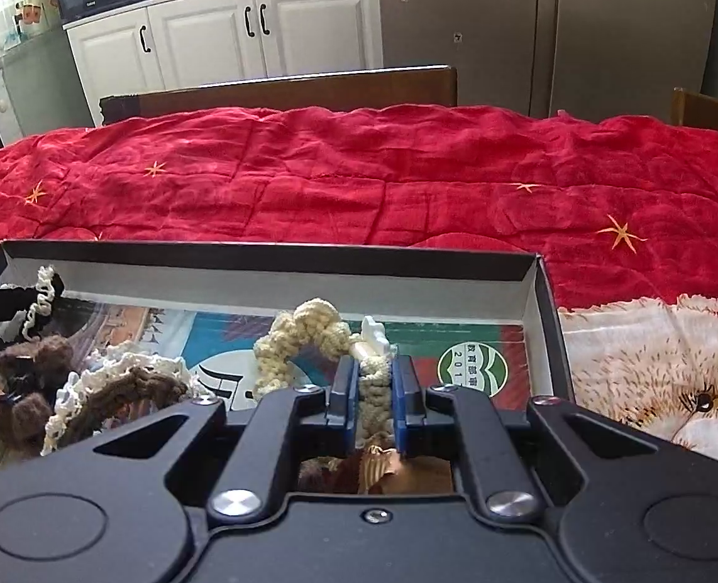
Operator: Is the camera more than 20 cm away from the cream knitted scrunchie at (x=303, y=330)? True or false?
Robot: false
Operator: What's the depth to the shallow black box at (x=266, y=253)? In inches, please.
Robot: 8 in
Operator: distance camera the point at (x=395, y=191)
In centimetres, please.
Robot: 30 cm
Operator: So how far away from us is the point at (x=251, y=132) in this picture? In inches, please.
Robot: 14 in
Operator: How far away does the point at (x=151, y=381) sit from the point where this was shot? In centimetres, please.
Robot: 16 cm
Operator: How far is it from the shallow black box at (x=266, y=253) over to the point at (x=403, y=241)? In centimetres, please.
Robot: 9 cm
